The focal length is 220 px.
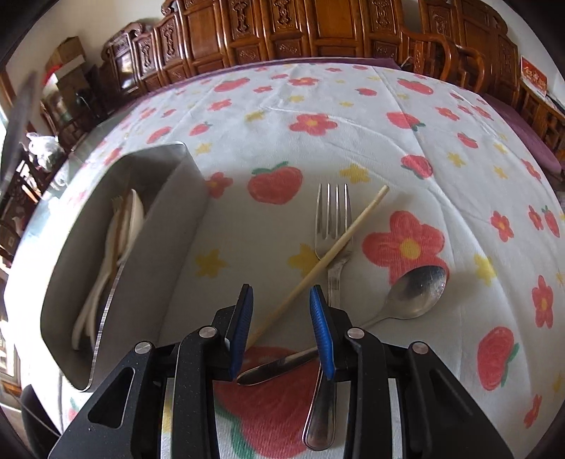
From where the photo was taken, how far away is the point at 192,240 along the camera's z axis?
17.1 centimetres

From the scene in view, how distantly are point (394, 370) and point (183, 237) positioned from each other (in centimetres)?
16.0

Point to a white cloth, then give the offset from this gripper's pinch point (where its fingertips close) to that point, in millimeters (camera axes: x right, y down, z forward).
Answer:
[318,106], offset (50, -218, 127)

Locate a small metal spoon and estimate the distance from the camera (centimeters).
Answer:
[417,293], 10.7 centimeters

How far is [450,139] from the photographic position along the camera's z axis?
19.5 centimetres

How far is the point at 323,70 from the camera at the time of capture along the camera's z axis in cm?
35.2

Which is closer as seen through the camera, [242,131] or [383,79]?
[242,131]

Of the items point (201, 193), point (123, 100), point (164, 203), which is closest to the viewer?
point (164, 203)

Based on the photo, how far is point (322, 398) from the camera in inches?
3.88

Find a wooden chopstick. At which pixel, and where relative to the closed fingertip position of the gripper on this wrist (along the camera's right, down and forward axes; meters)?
[328,254], offset (0.030, -0.026, 0.012)

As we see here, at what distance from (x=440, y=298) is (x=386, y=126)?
20.3 cm

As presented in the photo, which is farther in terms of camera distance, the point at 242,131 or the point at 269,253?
the point at 242,131

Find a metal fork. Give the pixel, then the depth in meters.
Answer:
[334, 219], 0.158 meters

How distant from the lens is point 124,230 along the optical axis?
0.508 ft

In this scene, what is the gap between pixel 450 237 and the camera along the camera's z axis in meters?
0.135

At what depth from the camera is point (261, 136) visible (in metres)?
0.233

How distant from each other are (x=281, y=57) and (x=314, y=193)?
3.610 feet

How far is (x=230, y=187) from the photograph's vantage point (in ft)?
0.643

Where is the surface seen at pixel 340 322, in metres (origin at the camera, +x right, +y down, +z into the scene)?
(0.026, 0.037, 0.088)

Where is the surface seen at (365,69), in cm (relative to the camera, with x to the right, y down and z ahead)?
(18.6, -37.3, 34.5)

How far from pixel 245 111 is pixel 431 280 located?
308mm
